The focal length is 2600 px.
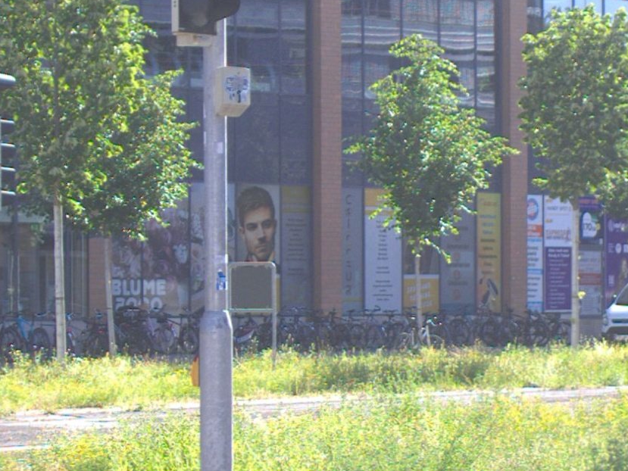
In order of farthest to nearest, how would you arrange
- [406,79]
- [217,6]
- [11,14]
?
[406,79] > [11,14] > [217,6]

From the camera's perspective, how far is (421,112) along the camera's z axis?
58510 mm

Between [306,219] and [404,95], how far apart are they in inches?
414

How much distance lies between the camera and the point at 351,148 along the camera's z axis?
69508 millimetres

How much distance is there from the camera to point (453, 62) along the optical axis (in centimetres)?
5855

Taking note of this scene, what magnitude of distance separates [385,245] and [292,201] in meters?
3.77

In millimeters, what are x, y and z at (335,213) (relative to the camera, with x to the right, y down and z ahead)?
(572, -569, 69541)

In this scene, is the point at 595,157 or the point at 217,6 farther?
the point at 595,157

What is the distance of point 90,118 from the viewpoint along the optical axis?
35.8 metres

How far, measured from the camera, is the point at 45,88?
34884mm

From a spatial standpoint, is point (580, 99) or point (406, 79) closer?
point (580, 99)

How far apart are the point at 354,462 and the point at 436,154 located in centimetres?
4355

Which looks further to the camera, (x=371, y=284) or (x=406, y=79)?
(x=371, y=284)

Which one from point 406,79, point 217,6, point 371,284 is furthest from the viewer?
point 371,284

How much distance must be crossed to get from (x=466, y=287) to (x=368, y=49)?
7.67 meters

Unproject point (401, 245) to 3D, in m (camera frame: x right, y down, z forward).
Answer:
(2.39, 0.28, 71.10)

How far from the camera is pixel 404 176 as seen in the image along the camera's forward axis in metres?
58.3

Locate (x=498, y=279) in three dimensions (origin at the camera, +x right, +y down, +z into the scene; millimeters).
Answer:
(5248, 1228, 73971)

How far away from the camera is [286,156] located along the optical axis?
6856 cm

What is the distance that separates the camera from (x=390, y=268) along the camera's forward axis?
70.9 metres

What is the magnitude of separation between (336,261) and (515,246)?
7190 mm

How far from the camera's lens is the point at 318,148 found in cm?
6897

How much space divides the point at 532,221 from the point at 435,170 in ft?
53.8
